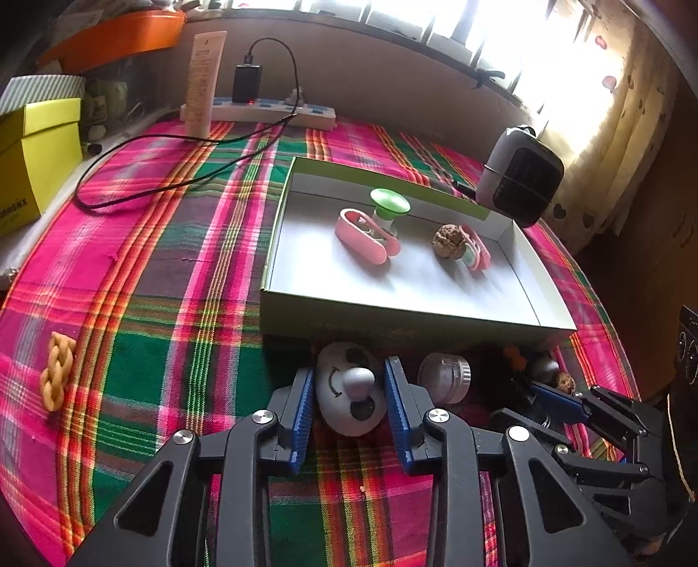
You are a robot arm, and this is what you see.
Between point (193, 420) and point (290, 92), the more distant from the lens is point (290, 92).
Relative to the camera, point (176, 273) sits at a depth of 0.142 m.
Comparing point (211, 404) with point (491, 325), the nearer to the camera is point (211, 404).
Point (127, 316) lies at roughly 0.115 m from the camera.
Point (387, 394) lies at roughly 0.105 m from the camera.
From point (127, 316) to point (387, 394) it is 0.145 m.
